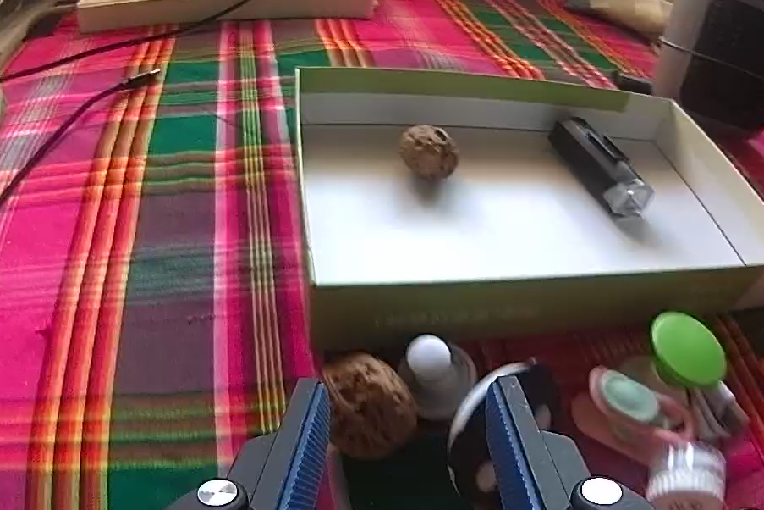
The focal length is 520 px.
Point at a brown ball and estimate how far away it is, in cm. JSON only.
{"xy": [374, 415], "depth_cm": 13.9}
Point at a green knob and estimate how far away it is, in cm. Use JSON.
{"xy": [689, 357], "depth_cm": 15.9}
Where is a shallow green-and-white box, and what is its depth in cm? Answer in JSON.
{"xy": [501, 251], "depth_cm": 22.5}
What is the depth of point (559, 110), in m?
0.290
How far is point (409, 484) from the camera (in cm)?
15.0
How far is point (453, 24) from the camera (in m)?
0.422
